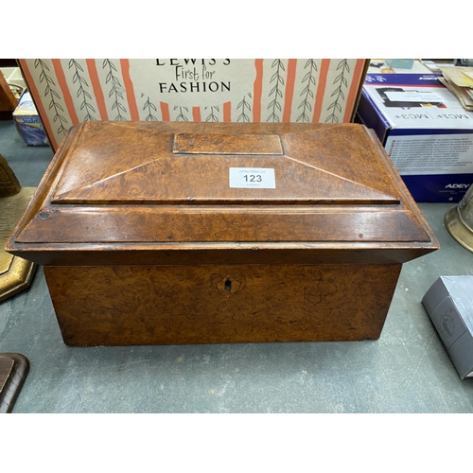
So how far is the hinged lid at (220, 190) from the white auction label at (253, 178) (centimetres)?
~3.1 cm
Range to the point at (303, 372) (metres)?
~0.524 m
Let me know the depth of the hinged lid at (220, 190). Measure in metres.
~0.465 m
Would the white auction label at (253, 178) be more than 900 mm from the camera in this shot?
no
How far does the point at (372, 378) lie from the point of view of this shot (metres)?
~0.521 m
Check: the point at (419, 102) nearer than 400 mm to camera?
no
